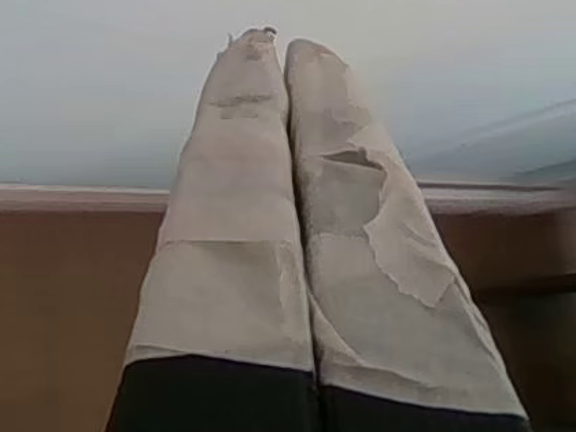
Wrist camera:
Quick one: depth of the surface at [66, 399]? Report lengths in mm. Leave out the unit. 1123
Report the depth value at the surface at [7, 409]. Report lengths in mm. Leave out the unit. 1062
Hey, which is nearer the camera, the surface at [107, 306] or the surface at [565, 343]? surface at [107, 306]
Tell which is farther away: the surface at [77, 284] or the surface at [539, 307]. surface at [539, 307]
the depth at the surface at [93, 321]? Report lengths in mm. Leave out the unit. 1174
